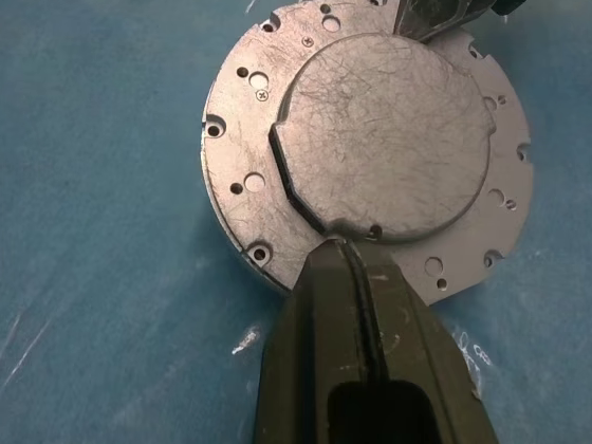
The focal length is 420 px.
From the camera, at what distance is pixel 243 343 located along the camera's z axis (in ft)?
0.415

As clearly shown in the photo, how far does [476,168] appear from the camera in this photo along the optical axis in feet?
0.360

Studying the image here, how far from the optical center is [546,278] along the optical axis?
0.139m

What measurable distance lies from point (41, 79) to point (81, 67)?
0.058ft

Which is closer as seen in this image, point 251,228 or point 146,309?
point 251,228

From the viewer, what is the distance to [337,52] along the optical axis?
11.2cm

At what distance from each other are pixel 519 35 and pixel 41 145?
0.228 metres

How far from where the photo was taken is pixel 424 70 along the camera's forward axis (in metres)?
0.115

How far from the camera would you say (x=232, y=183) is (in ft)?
0.347

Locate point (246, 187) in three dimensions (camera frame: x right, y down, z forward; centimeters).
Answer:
(-1.2, -0.9, 10.6)

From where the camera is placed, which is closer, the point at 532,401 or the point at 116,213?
the point at 532,401

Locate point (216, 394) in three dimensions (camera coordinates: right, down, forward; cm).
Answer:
(-2.3, 4.9, 11.9)

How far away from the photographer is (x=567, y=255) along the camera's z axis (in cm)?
14.4

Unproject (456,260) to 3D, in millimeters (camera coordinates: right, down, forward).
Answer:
(41, 10, 108)

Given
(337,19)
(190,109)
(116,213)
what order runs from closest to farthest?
(337,19)
(116,213)
(190,109)

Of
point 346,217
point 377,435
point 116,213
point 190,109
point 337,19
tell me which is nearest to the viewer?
point 377,435

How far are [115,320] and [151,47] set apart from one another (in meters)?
0.130

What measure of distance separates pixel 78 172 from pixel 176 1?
11.5 cm

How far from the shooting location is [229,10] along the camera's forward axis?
0.681 ft

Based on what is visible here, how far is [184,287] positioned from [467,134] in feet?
0.315

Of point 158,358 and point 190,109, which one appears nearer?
point 158,358

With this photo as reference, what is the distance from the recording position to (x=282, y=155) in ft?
0.340

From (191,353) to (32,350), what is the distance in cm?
4.8
